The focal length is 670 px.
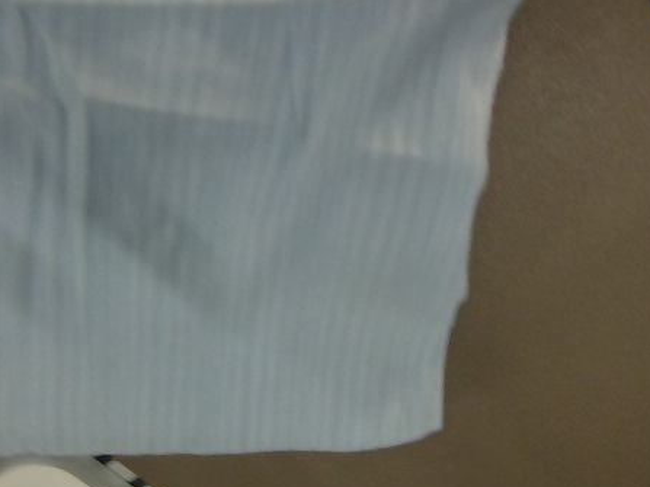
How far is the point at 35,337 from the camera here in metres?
0.226

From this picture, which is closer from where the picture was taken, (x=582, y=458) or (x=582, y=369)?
(x=582, y=369)

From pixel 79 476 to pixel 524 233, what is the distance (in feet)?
0.620

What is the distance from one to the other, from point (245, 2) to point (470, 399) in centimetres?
17.3

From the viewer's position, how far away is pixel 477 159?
22.1 centimetres

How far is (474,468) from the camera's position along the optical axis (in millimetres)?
289

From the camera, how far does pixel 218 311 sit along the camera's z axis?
0.758 feet

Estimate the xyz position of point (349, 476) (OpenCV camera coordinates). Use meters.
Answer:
(0.010, 0.096, 0.283)

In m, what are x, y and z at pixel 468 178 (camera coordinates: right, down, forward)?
(0.047, -0.021, 0.223)

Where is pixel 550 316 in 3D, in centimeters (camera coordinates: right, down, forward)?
(8.4, 2.7, 25.8)

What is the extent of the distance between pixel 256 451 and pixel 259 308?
0.202 ft

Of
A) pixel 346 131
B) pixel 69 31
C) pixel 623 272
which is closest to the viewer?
pixel 69 31

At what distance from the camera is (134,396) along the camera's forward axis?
0.241 meters

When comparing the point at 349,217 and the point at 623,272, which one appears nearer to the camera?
the point at 349,217

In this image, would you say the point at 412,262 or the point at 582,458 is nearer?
the point at 412,262

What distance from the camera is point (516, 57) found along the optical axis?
0.694ft

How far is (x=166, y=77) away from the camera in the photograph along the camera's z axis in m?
0.200

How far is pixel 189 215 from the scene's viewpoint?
21.6 centimetres

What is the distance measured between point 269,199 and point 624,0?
0.405 feet

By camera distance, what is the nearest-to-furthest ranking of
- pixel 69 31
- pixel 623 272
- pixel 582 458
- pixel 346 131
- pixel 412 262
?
pixel 69 31
pixel 346 131
pixel 412 262
pixel 623 272
pixel 582 458

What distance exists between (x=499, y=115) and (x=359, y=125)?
4.6cm

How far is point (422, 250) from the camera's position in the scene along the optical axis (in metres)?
0.231

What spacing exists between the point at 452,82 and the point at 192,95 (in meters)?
0.081
